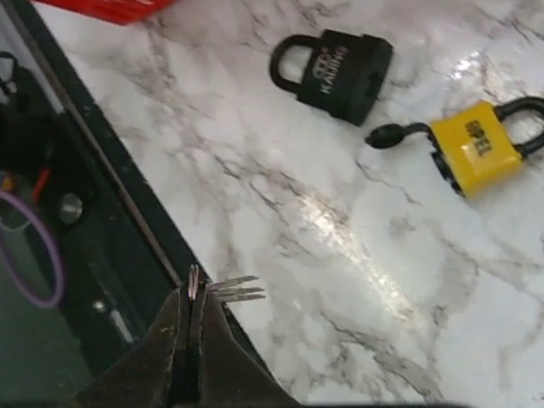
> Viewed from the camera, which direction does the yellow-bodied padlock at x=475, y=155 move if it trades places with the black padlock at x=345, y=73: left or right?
left
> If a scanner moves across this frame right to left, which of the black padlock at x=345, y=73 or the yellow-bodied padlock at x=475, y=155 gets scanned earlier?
the yellow-bodied padlock
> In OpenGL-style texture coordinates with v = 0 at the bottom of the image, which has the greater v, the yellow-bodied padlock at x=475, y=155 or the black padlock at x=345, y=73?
the black padlock
